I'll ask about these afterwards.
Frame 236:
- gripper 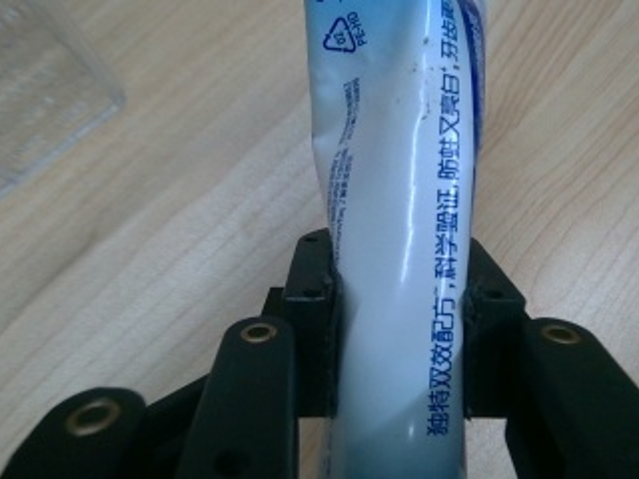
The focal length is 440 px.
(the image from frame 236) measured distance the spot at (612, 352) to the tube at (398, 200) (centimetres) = 11.2
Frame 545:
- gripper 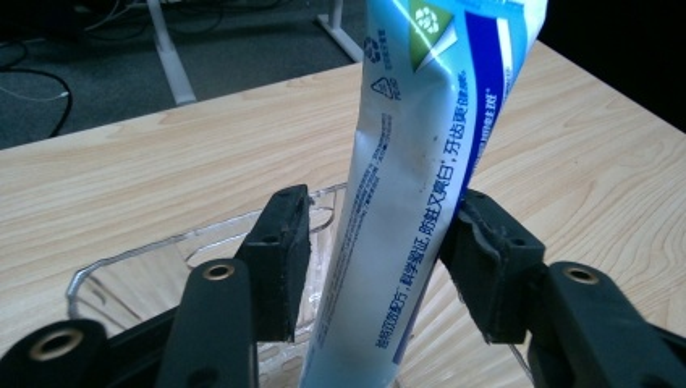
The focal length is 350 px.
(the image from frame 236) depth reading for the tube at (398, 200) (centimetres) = 7.5
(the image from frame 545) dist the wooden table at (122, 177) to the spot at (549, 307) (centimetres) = 27.8
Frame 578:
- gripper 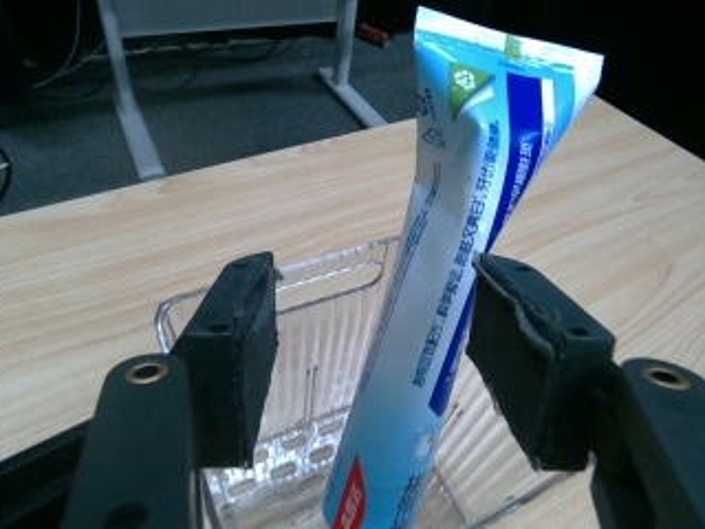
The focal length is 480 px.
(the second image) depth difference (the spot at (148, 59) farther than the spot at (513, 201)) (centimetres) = 111.9
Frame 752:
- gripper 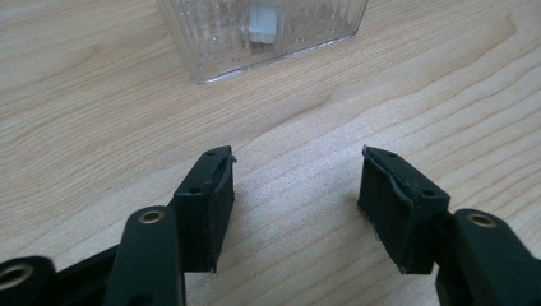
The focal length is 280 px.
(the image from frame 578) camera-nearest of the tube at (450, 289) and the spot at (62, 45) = tube at (450, 289)
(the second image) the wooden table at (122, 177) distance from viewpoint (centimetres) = 25.5
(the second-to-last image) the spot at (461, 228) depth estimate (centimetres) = 13.7
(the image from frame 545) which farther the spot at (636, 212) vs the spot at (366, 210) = spot at (636, 212)
